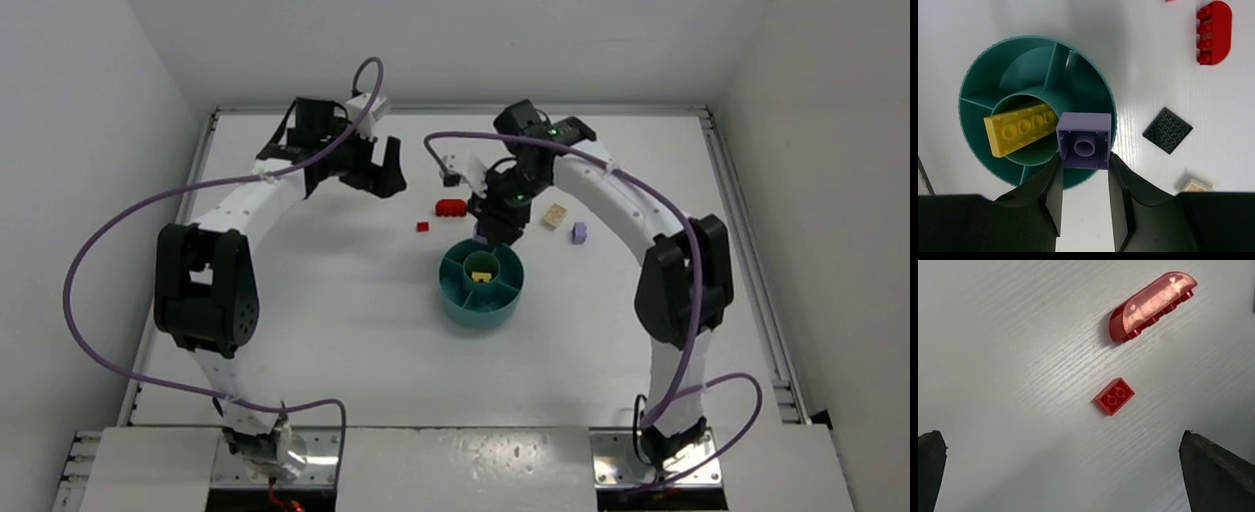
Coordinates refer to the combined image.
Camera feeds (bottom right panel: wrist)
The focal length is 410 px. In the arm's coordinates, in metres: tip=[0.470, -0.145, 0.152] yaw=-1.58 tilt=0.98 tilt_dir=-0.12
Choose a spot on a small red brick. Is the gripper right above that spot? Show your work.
Small red brick: at (1114, 395)
Spot straight below the gripper: (1036, 438)
Gap right in the picture ~ 0.055 m
Gap up in the picture ~ 0.029 m
Picture right, in the arm's axes = (cos(yaw), sin(yaw)) = (cos(-1.58), sin(-1.58)) = (-0.009, -1.000)
Picture up, in the arm's axes = (-sin(yaw), cos(yaw)) = (1.000, -0.009)
Move = gap right * picture right + gap up * picture up = 0.055 * (-0.009, -1.000) + 0.029 * (1.000, -0.009) = (0.029, -0.055) m
Goal = tip + move = (0.470, -0.145) + (0.029, -0.055) = (0.499, -0.200) m
Length of the move = sqrt(0.029**2 + (-0.055)**2) = 0.062 m
Lined up (within 0.02 m)? 0.062 >= 0.02, so no
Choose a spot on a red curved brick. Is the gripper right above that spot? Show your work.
Red curved brick: at (1153, 306)
Spot straight below the gripper: (1036, 438)
Gap right in the picture ~ 0.076 m
Gap up in the picture ~ 0.087 m
Picture right, in the arm's axes = (cos(yaw), sin(yaw)) = (cos(-1.58), sin(-1.58)) = (-0.009, -1.000)
Picture up, in the arm's axes = (-sin(yaw), cos(yaw)) = (1.000, -0.009)
Move = gap right * picture right + gap up * picture up = 0.076 * (-0.009, -1.000) + 0.087 * (1.000, -0.009) = (0.086, -0.077) m
Goal = tip + move = (0.470, -0.145) + (0.086, -0.077) = (0.556, -0.222) m
Length of the move = sqrt(0.086**2 + (-0.077)**2) = 0.115 m
Lined up (within 0.02 m)? 0.115 >= 0.02, so no
